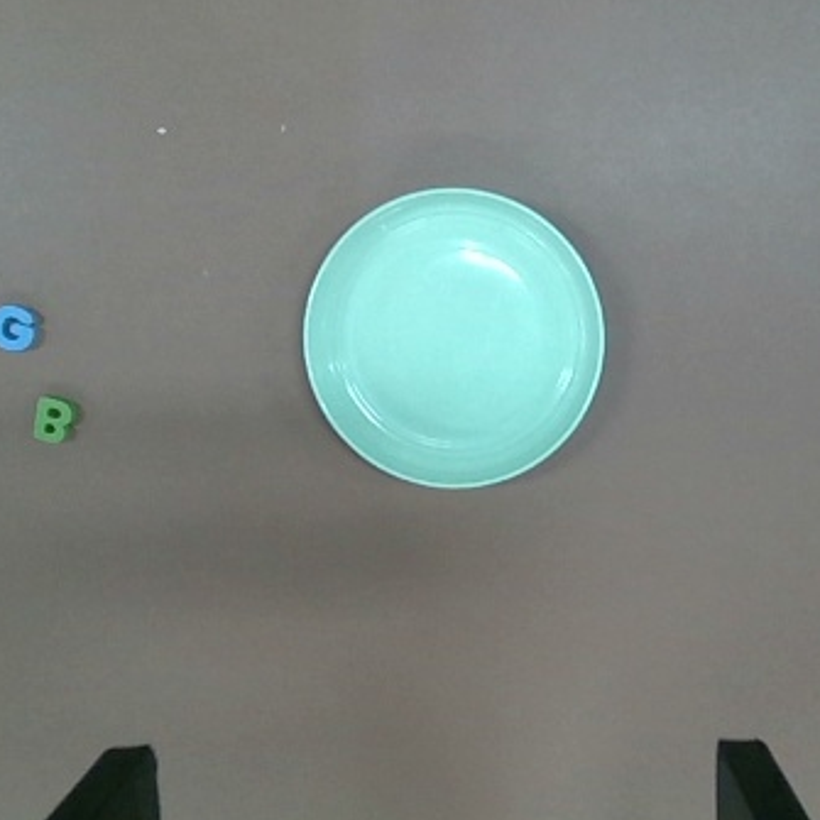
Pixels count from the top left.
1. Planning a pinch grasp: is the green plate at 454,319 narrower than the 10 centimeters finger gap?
No
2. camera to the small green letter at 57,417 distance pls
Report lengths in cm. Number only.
66.4
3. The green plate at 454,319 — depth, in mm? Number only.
643
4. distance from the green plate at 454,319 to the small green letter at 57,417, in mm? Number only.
289
